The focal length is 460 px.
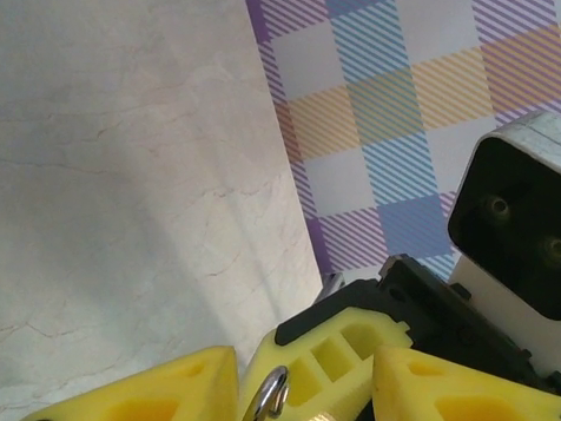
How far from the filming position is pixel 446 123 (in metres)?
0.594

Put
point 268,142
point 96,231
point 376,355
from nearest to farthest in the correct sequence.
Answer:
point 376,355 → point 96,231 → point 268,142

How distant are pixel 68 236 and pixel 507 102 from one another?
0.523m

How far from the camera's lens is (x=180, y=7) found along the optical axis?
41.1cm

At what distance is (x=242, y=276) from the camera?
16.77 inches

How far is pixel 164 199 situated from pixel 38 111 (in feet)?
0.360

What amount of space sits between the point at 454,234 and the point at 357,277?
564 millimetres

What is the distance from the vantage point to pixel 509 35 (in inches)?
21.31

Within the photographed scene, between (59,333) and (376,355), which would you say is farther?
(59,333)

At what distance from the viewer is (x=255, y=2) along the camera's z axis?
2.089ft

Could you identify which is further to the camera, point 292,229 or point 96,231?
point 292,229

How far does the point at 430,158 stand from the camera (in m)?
0.612

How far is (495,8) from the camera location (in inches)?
21.22

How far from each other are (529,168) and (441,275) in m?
0.572

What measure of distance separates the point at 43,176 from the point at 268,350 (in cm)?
18.7

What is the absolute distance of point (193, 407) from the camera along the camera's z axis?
0.068 meters

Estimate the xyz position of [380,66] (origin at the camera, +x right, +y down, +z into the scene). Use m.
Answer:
(0.132, -0.191, 0.603)

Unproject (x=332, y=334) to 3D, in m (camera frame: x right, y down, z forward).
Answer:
(0.015, 0.035, 0.130)

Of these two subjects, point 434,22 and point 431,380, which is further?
point 434,22

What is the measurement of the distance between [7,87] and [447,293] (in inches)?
9.22

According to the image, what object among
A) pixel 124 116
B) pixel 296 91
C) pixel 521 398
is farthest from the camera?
pixel 296 91

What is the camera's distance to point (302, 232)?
22.98 inches

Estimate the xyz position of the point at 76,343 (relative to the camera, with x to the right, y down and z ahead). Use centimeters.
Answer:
(-10.9, 7.1, 25.3)
